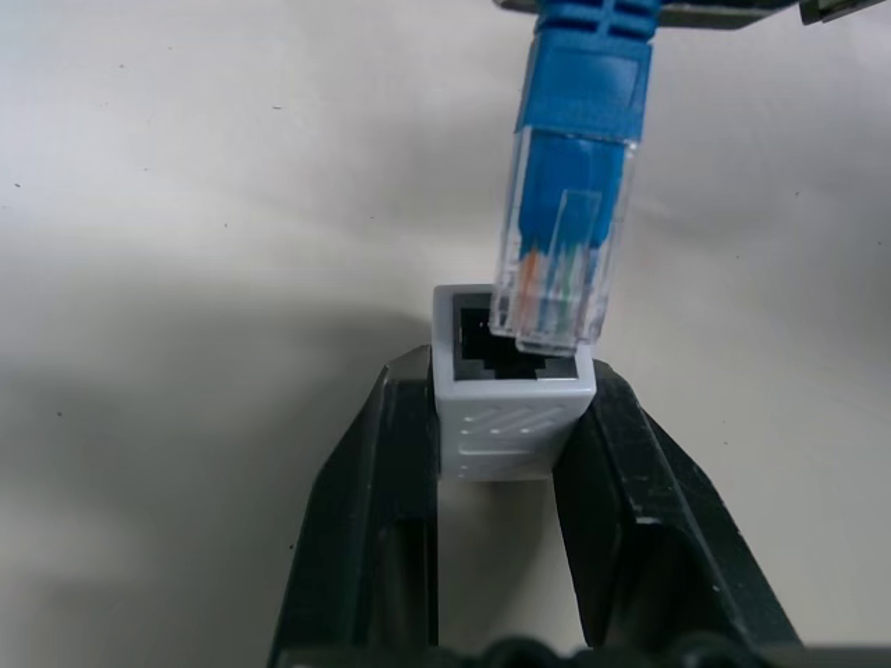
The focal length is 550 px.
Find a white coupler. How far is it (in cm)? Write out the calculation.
Position in the image: (511, 402)
Edges: (433, 382), (595, 382)
Apparent size = 595 - 433 = 162 px
Physical size ≈ 2.1 cm
Distance from the camera = focal length × physical size / apparent size = 550 × 2.1 / 162 = 7.1 cm
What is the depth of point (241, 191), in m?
0.123
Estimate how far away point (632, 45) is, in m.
0.060
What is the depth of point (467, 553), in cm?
9.1
